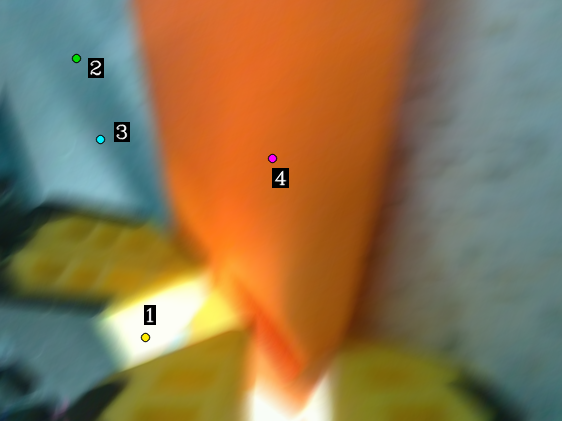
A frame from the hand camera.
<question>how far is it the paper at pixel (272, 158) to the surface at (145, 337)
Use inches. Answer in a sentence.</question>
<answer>A string stretched from the paper at pixel (272, 158) to the surface at (145, 337) would measure 3 inches.</answer>
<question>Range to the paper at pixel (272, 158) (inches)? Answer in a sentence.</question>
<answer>The camera is separated from the paper at pixel (272, 158) by 4 inches.</answer>
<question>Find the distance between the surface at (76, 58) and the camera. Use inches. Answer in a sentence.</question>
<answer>By my estimate, the surface at (76, 58) is 8 inches from the camera.</answer>
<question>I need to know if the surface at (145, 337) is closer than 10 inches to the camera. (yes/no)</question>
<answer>yes</answer>
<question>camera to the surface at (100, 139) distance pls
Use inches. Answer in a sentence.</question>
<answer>The photo places the surface at (100, 139) at a depth of 8 inches.</answer>
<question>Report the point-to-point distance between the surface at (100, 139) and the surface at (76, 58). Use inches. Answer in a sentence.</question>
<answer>A string stretched from the surface at (100, 139) to the surface at (76, 58) would measure 2 inches.</answer>
